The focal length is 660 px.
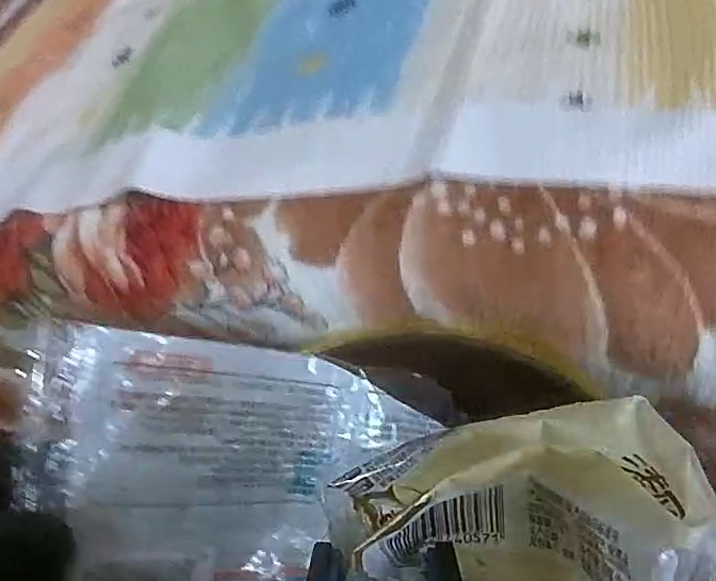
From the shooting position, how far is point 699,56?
25.4 cm

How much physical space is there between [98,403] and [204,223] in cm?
16.8

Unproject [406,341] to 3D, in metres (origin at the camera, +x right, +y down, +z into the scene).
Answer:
(0.022, 0.022, 0.292)

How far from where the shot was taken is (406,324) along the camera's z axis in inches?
11.25

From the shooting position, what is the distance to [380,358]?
0.302 metres

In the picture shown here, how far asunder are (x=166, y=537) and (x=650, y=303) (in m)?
0.186

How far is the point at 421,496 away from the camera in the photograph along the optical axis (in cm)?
11.9

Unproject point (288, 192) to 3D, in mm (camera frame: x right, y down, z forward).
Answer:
(-31, -45, 294)

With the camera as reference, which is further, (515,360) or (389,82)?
(389,82)

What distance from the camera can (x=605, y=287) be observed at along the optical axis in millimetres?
234

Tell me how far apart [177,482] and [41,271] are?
10.45 inches

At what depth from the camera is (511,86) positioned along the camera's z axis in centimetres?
27.6

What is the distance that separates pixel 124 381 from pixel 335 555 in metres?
0.078

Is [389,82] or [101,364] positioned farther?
[389,82]

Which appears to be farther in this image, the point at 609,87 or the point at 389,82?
the point at 389,82

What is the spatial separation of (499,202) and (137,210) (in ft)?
0.619

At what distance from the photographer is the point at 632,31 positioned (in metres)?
0.279

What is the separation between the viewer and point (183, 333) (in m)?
0.351

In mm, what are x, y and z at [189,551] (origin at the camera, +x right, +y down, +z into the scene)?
(-48, 72, 168)

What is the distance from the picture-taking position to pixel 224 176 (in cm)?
31.7

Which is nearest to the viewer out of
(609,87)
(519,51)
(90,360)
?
(90,360)

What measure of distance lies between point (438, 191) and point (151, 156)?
0.163 metres

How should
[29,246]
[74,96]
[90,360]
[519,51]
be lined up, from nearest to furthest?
[90,360]
[519,51]
[29,246]
[74,96]
